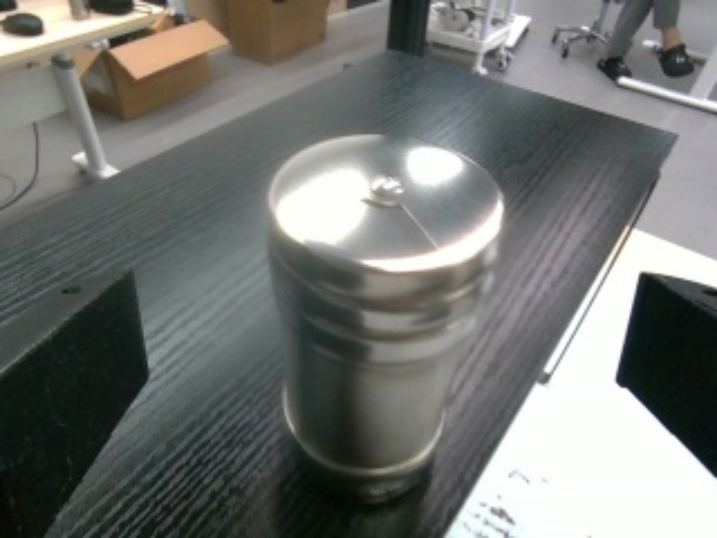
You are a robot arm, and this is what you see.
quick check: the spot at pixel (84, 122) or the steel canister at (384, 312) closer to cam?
the steel canister at (384, 312)

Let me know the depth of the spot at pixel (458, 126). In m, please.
0.274 m

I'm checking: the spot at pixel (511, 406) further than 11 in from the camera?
no

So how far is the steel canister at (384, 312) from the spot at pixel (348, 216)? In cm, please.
1.5 cm

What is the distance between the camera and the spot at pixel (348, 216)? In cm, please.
7.4 cm

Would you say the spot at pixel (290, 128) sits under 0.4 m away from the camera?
yes

